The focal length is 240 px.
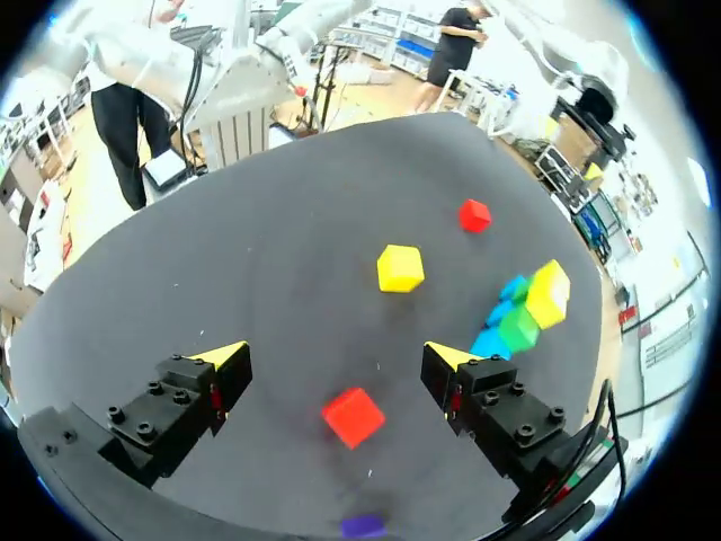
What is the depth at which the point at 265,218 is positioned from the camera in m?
0.222

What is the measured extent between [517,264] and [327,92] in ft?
5.542

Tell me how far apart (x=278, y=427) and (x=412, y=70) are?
4992 mm

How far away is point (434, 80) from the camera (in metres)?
1.636

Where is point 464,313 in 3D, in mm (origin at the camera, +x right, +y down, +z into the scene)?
(118, 50, 214)

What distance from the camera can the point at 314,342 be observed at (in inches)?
6.95

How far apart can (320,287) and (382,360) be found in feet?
0.258

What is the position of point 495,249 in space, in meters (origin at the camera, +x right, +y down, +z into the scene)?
(0.193, -0.018, 0.267)

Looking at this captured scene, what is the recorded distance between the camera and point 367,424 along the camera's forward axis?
12.7 cm

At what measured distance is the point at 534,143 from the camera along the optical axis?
237.3 cm

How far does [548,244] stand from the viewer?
315mm

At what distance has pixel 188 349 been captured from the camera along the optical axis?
149 millimetres

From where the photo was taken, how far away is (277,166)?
10.25 inches

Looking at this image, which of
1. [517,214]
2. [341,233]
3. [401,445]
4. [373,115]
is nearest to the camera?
[401,445]

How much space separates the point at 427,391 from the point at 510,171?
1.572ft

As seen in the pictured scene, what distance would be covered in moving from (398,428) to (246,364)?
13.3cm

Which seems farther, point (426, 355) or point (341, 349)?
point (341, 349)

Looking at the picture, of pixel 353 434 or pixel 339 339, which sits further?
pixel 339 339

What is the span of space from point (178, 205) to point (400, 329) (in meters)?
0.259

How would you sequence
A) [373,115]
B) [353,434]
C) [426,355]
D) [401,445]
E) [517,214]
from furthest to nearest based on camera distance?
[373,115] > [517,214] > [401,445] > [353,434] > [426,355]

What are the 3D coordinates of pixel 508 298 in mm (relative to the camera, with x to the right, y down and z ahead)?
(176, 38, 214)

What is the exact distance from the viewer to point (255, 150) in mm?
559
